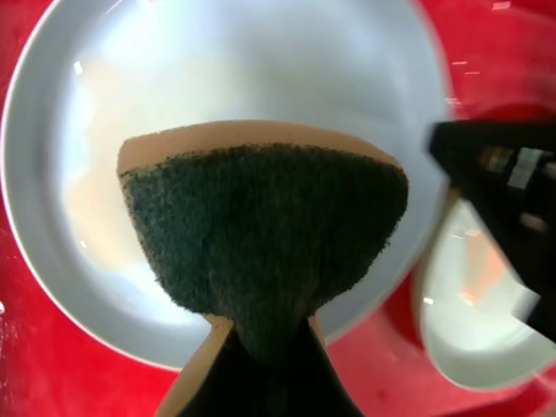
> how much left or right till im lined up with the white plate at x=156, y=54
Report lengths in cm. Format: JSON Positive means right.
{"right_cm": -4.4}
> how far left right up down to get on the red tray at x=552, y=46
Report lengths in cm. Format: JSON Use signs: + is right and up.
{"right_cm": 15.8, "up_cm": 5.0}
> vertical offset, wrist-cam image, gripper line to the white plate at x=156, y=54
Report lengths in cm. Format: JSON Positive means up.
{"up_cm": 5.4}
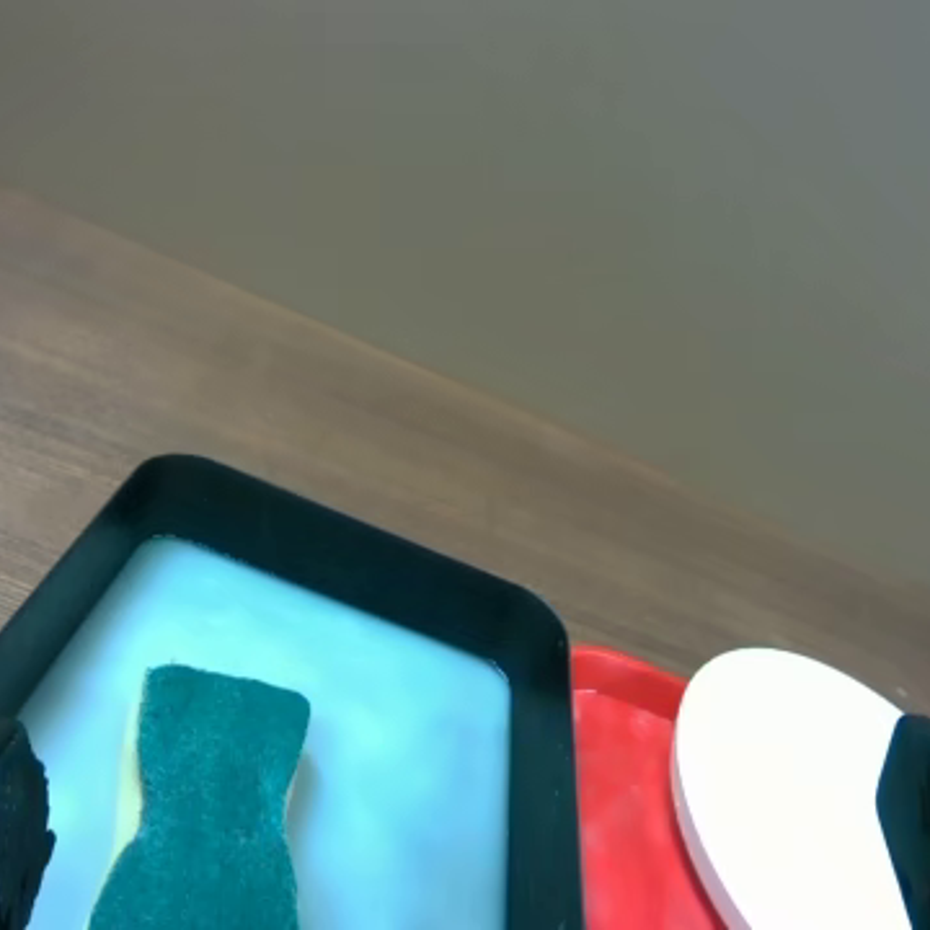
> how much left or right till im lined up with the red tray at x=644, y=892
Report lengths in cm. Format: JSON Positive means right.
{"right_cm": 6.8}
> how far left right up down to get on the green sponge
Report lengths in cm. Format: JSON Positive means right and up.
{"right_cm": -6.9, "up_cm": -12.3}
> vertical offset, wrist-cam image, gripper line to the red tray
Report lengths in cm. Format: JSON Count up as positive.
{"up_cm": -20.7}
